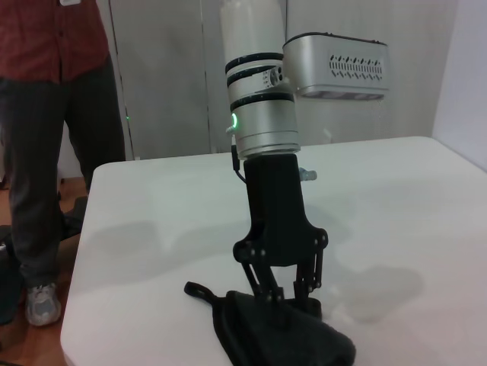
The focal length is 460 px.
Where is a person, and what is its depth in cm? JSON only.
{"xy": [52, 115], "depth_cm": 113.0}
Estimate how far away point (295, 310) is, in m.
0.391
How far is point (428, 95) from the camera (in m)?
1.071
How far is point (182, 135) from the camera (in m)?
1.927
